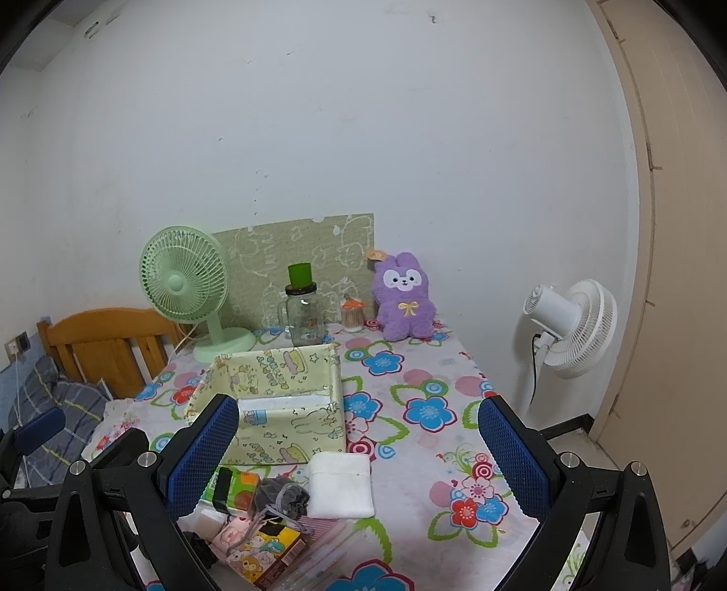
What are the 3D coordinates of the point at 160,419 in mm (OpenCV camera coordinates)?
(-368, 217, 389)

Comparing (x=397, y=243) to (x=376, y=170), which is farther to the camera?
(x=397, y=243)

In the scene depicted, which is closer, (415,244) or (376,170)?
(376,170)

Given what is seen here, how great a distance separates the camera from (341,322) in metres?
0.717

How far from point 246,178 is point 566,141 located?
981 millimetres

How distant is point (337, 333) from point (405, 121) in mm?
574

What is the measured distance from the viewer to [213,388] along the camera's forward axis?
0.362 meters

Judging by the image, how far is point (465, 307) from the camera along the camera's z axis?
31.48 inches

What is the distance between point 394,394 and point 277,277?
1.486 feet

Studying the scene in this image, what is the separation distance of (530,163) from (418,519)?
0.895m

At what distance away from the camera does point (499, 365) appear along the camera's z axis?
867 mm

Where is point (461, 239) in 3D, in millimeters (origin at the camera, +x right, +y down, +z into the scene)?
(265, -155, 744)

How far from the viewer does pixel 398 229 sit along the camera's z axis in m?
0.728

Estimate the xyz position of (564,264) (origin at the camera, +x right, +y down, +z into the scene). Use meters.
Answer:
(0.663, -0.115, 0.784)

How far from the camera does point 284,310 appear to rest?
766mm

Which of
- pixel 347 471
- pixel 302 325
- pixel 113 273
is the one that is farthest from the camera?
pixel 113 273

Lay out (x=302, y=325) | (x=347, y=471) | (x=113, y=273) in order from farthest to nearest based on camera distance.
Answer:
(x=113, y=273) → (x=302, y=325) → (x=347, y=471)

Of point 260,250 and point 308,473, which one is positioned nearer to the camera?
point 308,473

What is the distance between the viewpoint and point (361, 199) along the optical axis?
0.699 metres

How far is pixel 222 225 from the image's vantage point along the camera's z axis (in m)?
0.687

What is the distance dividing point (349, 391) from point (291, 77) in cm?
76.7

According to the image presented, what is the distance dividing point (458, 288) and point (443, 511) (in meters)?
0.626

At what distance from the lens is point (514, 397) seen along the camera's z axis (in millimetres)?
916
